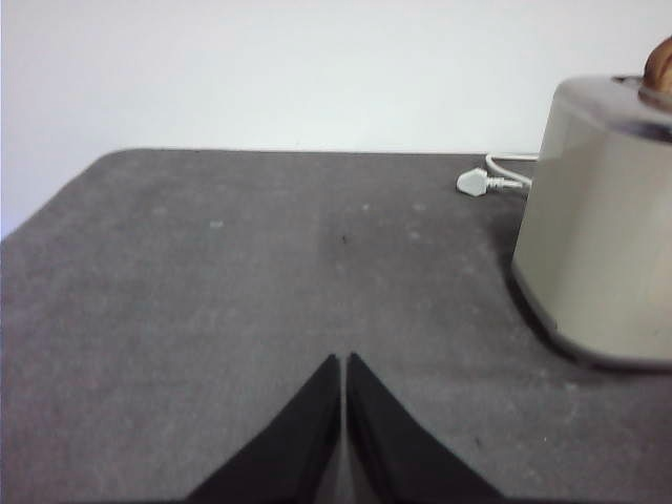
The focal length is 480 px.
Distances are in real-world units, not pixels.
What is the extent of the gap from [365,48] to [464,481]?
0.692 m

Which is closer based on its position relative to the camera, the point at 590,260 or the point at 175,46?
the point at 590,260

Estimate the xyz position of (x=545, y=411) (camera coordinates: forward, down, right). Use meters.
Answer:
(0.317, 0.105, 0.133)

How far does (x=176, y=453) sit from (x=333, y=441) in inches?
8.29

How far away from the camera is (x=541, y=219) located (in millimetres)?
373

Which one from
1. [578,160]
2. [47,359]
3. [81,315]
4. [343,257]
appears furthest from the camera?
[343,257]

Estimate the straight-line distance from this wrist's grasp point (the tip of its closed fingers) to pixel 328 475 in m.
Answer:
0.179

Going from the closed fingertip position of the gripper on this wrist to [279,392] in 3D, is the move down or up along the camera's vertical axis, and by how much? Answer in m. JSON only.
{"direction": "down", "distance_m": 0.066}

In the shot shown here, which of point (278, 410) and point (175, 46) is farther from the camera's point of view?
point (175, 46)

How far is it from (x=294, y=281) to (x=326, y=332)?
76 mm

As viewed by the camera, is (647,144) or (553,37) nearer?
(647,144)

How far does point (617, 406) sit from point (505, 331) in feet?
0.304

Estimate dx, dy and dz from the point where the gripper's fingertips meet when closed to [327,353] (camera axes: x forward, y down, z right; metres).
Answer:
(0.236, 0.047, -0.014)

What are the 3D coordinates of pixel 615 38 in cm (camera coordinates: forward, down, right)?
(69.0, -30.9, 39.2)

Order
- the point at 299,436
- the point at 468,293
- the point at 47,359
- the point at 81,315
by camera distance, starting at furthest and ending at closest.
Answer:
1. the point at 468,293
2. the point at 81,315
3. the point at 47,359
4. the point at 299,436

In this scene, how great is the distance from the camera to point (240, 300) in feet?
1.352

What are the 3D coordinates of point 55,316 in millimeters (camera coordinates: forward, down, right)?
(387, 52, -233)

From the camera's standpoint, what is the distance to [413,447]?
3.08 inches

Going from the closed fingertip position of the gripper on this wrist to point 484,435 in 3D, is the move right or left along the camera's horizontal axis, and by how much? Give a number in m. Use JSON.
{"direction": "right", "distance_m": 0.087}

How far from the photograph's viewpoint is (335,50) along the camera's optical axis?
682 millimetres

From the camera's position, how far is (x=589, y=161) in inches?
11.82

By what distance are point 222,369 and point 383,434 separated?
0.282 meters

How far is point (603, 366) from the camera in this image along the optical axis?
1.158 ft

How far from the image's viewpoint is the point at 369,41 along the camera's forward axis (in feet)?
2.222

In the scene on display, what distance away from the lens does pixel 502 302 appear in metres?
0.419

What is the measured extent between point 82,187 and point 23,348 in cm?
30.8

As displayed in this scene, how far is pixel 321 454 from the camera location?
90 mm
